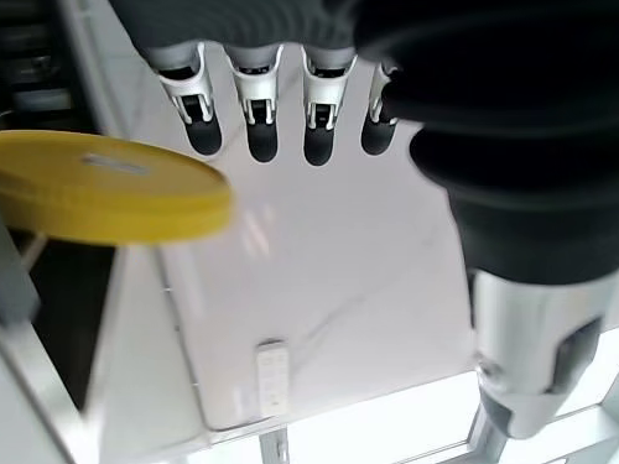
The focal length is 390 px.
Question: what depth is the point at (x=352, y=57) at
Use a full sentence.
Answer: The distance from the camera to the point at (x=352, y=57) is 11.2 cm.

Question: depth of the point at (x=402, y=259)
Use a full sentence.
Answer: The point at (x=402, y=259) appears at a camera distance of 79.1 cm.

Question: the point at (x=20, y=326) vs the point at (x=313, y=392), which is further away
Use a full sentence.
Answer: Measured from the camera, the farther of the point at (x=20, y=326) and the point at (x=313, y=392) is the point at (x=313, y=392).

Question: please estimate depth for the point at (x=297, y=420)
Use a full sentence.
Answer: The camera's distance to the point at (x=297, y=420) comes out to 89.0 cm.

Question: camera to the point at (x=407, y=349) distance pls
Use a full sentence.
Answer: The photo places the point at (x=407, y=349) at a depth of 89.9 cm.

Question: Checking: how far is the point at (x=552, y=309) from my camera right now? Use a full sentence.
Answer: The point at (x=552, y=309) has a depth from the camera of 6.1 cm.

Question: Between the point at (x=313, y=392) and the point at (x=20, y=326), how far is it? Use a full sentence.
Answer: A string stretched from the point at (x=20, y=326) to the point at (x=313, y=392) would measure 80.3 cm.

